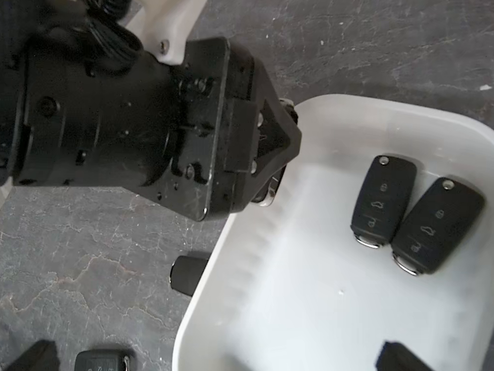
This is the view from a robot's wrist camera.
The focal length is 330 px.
Q1. Which direction, right or left, gets the black car key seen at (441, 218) over to the white rounded plastic storage box seen at (300, 302)?
A1. left

Q2. Down or up in the picture: which way must the black car key go to end up at the white rounded plastic storage box seen at (300, 302)?
A2. down

